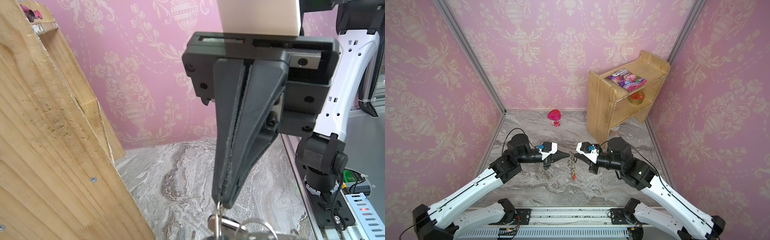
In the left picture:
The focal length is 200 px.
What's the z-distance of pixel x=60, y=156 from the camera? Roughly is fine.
Roughly 33 centimeters.
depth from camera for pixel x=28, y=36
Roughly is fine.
Roughly 27 centimeters.
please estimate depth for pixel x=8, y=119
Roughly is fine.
Roughly 29 centimeters.
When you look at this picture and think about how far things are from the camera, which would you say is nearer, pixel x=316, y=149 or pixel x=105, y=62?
Pixel x=316, y=149.
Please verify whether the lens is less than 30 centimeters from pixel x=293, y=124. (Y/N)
Y.
